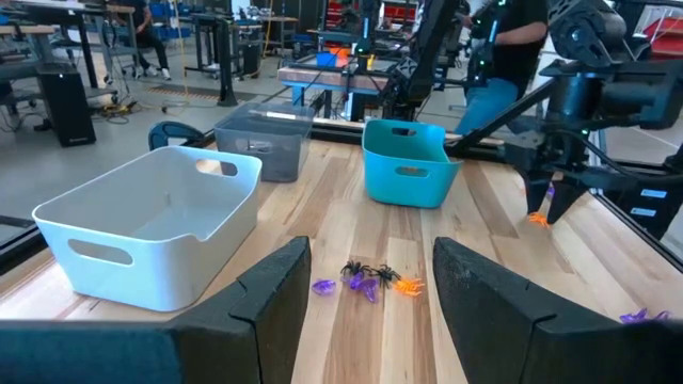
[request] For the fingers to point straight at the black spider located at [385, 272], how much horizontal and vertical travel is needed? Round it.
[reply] 3 centimetres to the right and 15 centimetres down, then it's aligned.
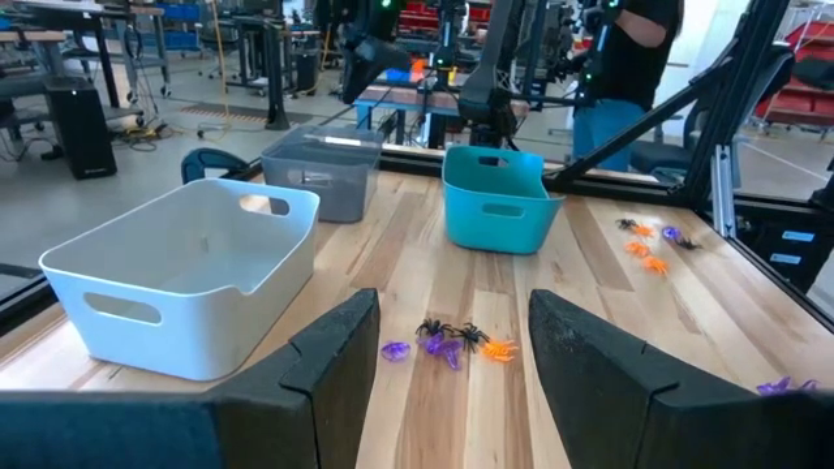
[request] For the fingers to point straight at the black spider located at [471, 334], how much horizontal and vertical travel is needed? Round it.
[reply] 3 centimetres to the right and 15 centimetres down, then it's aligned.
